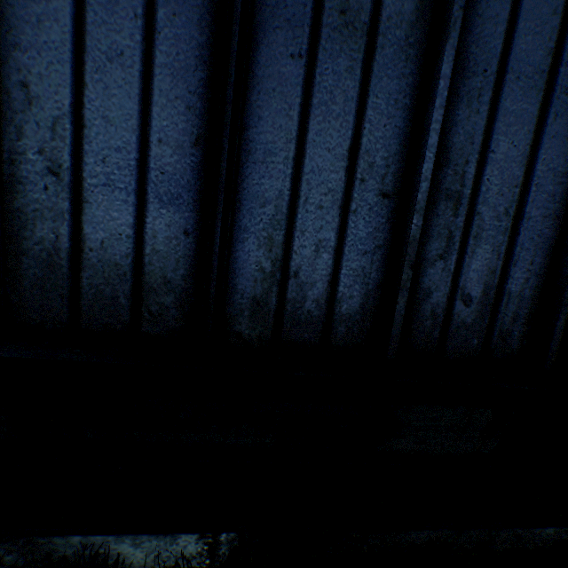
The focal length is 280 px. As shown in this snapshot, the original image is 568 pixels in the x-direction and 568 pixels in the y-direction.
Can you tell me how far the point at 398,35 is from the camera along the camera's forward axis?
76.9 inches

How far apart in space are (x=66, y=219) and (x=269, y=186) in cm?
138

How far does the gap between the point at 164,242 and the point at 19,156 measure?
1.00 metres

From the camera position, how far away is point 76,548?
89.7 inches

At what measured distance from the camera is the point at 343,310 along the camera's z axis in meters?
2.24

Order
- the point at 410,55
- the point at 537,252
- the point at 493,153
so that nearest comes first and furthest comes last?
the point at 410,55, the point at 493,153, the point at 537,252

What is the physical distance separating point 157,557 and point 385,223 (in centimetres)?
337

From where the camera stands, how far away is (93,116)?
1.82 metres

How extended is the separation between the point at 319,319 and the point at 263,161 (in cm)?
123

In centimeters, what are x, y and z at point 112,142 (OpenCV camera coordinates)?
(-112, -92, 185)

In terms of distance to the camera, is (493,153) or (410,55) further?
(493,153)

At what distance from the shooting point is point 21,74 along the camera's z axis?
1.73 m

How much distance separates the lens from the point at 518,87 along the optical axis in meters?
2.11

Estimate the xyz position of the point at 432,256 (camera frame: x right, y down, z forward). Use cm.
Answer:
(118, -21, 225)

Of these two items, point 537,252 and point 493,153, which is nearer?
point 493,153

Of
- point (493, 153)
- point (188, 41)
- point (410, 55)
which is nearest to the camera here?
point (188, 41)

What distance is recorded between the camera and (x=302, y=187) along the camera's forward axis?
204 cm

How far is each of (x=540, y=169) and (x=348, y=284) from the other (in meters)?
1.78

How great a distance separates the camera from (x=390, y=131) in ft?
6.73

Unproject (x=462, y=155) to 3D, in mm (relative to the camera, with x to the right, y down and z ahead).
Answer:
(1352, -969, 2146)

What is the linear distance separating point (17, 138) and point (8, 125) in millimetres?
81

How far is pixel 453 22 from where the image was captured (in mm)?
1870

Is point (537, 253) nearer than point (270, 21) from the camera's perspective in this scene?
No
